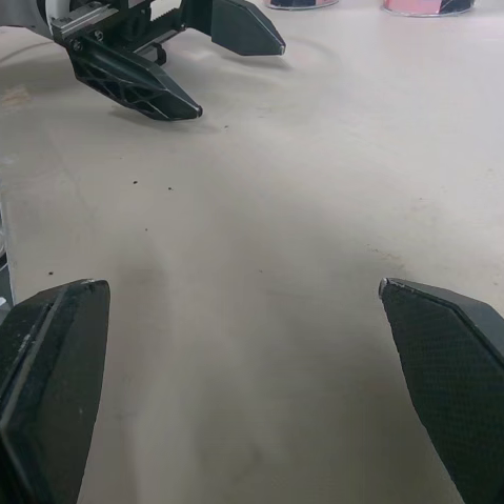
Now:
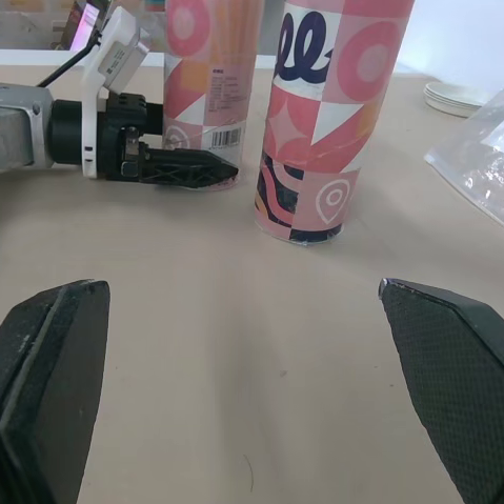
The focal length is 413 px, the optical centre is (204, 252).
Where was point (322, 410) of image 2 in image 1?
out of view
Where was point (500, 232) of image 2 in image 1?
out of view
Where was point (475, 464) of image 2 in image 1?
on the gripper
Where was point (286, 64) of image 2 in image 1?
out of view
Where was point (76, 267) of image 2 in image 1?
[293, 53]
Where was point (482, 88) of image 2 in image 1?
out of view
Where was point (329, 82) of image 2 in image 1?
out of view
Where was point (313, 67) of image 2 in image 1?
out of view
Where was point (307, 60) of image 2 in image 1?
out of view
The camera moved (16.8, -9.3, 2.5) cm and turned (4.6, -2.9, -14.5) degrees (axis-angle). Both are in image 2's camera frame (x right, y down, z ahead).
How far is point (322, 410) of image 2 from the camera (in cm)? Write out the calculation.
Same point in image 1: out of view, so can't triangulate
Depth by eye ≈ 16.9 cm
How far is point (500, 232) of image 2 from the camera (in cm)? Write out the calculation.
Same point in image 1: out of view, so can't triangulate
Depth by eye ≈ 30.0 cm
